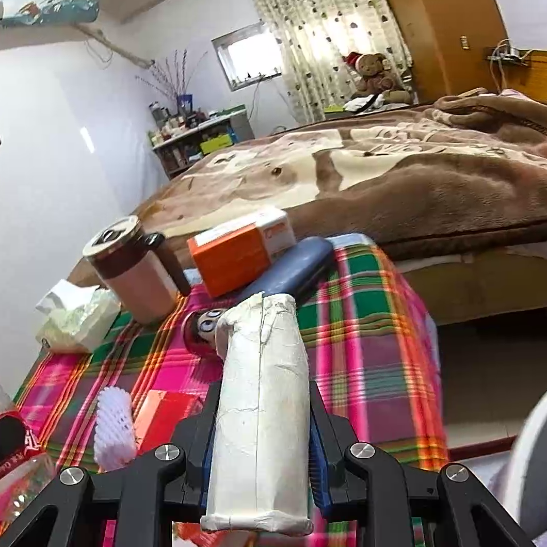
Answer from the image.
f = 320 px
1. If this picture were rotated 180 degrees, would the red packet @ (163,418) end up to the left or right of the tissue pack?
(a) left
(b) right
a
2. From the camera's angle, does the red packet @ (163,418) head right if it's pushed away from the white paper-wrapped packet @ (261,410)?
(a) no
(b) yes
a
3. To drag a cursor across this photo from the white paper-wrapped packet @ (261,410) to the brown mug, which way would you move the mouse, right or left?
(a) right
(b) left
b
